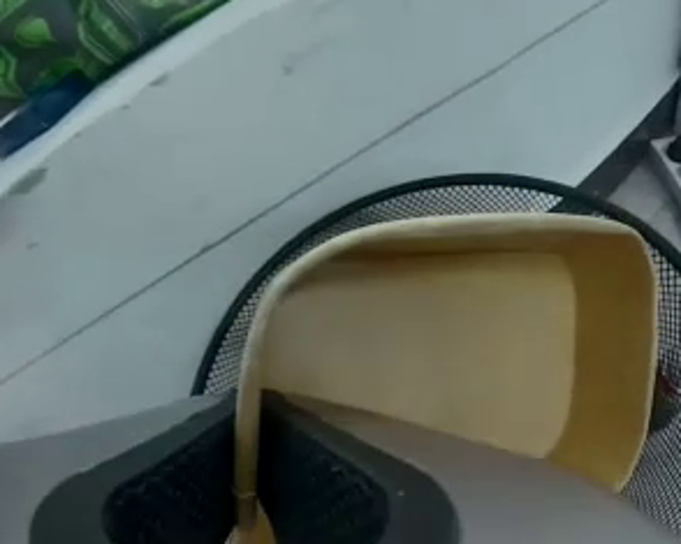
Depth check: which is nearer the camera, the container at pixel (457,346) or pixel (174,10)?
The container at pixel (457,346), by the look of it.
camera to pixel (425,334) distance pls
135 millimetres or so.
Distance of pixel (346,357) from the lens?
The camera is 125 millimetres from pixel (346,357).
